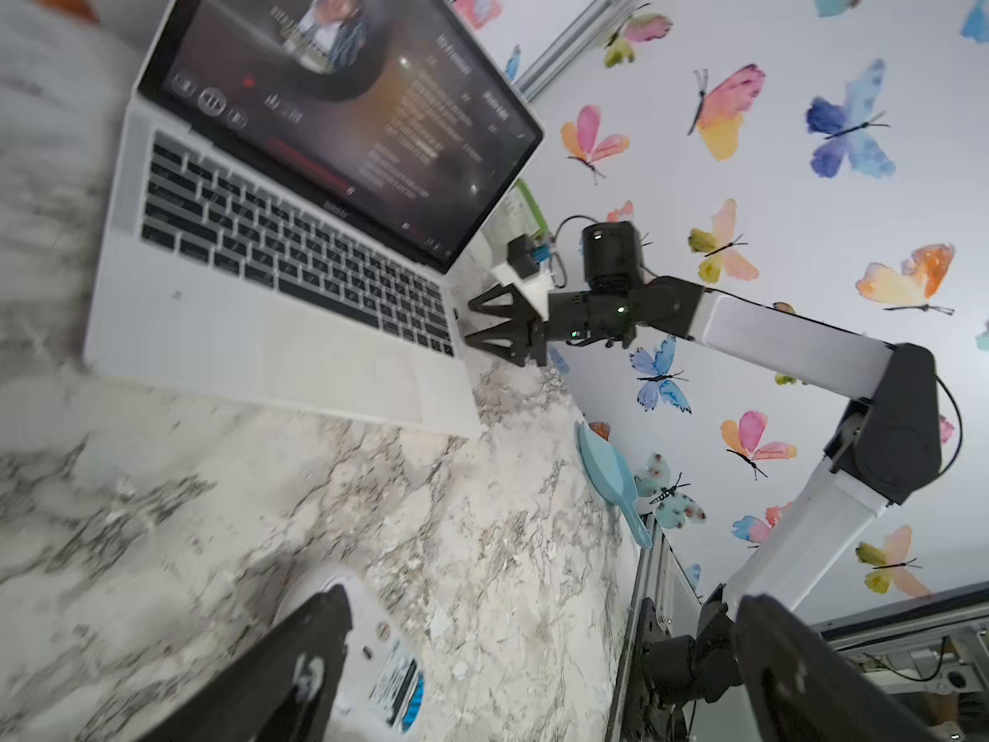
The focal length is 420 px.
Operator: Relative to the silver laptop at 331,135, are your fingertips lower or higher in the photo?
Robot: The fingertips are lower in the photo.
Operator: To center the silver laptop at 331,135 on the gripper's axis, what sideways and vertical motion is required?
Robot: Shift 18.2 cm left and 10.2 cm up.
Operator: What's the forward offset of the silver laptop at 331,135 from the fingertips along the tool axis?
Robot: The silver laptop at 331,135 is 35.0 cm ahead.
